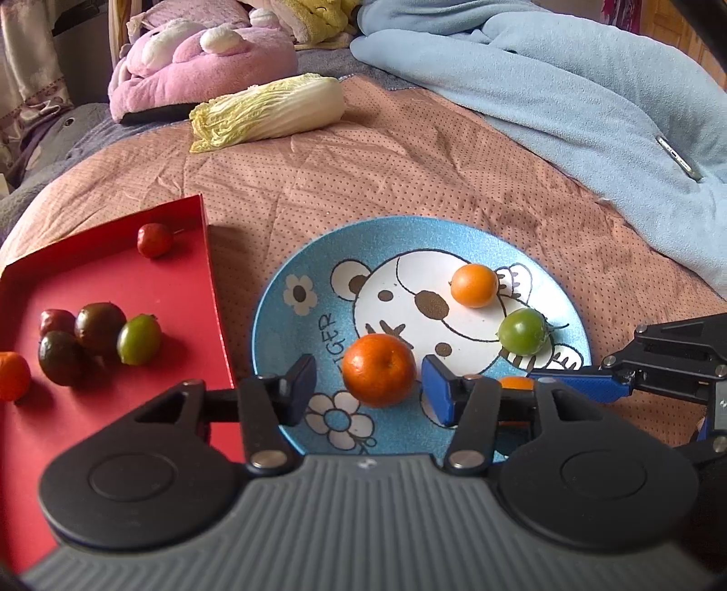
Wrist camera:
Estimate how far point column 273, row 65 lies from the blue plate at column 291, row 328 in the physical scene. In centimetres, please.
45.7cm
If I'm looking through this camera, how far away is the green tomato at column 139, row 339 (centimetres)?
16.6cm
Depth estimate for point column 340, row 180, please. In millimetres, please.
314mm
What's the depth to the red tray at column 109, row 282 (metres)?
0.222m
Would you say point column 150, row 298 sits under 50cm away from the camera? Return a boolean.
true
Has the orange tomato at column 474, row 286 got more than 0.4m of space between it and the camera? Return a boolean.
false
